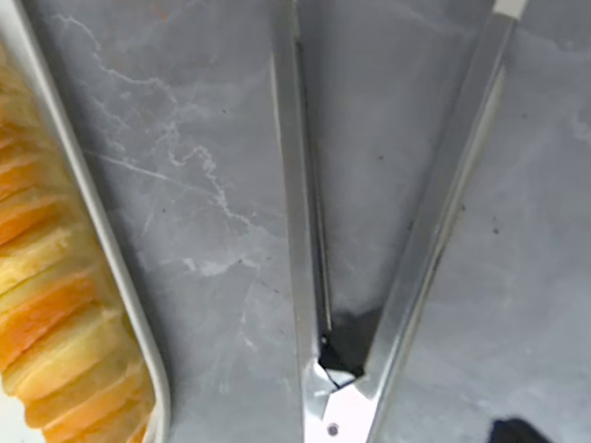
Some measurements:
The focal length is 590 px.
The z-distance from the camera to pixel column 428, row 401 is 20.9 centimetres.
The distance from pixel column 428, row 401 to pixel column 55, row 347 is 12.0 centimetres.
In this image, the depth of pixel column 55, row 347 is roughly 19.6 centimetres.
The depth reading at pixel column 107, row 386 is 20.0 centimetres.
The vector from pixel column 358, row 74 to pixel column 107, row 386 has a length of 12.8 centimetres.
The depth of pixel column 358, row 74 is 20.2 centimetres.
